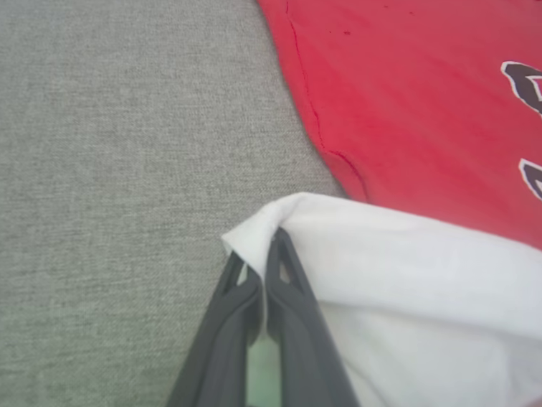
- depth to pixel x=286, y=321: 0.07 m
- pixel x=243, y=192 distance from viewpoint: 0.14 m
- pixel x=288, y=296 distance from lens: 0.07 m
